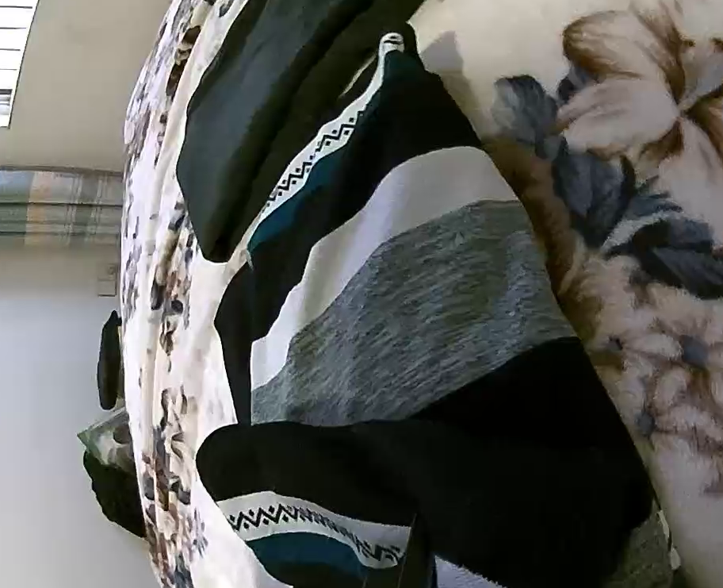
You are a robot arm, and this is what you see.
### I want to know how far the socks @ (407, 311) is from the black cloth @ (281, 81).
It's about 10.7 inches.

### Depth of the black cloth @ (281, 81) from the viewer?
15.4 inches, roughly.

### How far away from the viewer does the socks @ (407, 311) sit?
Close to 8.9 inches.

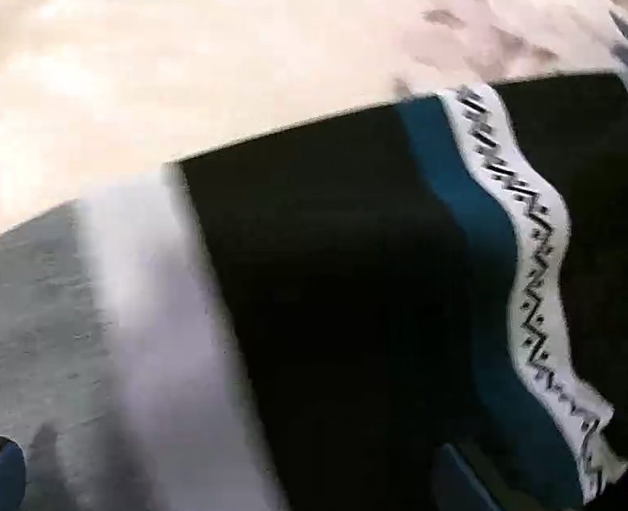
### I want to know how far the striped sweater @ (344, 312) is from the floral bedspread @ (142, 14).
It's about 5.6 inches.

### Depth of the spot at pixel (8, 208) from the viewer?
5.6 inches, roughly.

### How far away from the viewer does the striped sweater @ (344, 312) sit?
Close to 5.1 inches.

